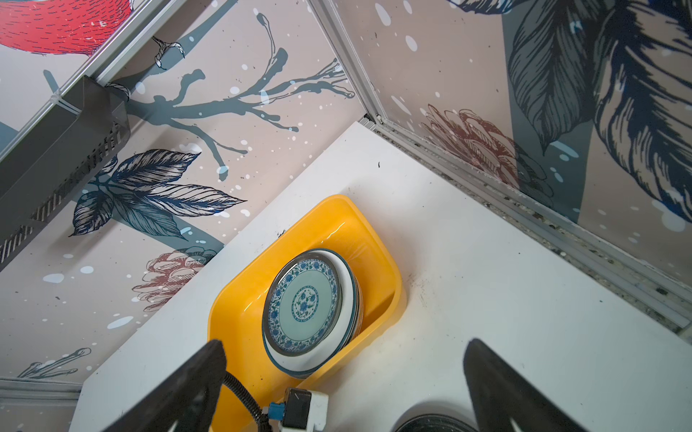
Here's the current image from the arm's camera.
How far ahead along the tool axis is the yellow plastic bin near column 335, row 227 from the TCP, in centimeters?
Approximately 36.9 centimeters.
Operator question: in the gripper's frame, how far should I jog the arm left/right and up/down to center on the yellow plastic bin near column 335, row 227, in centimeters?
Go 2.2 centimeters to the left and 15.7 centimeters down.
